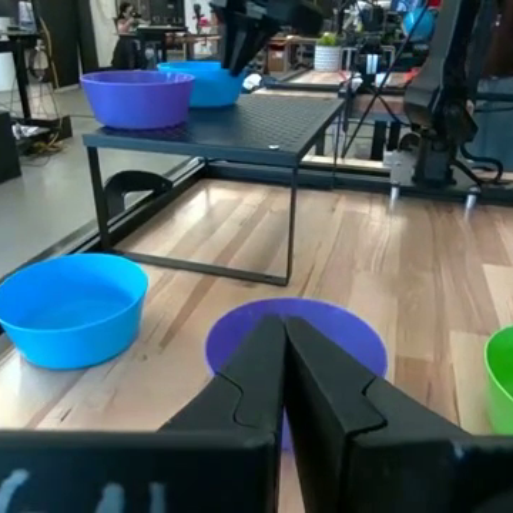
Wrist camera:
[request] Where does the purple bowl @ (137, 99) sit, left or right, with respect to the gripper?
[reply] left
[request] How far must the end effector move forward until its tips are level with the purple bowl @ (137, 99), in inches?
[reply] about 14.4 inches
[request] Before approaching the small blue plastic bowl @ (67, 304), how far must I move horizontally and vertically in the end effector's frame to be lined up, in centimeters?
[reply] left: 16.8 centimeters, down: 11.6 centimeters
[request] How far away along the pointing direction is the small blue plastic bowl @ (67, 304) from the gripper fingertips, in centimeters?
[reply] about 27.0 centimeters
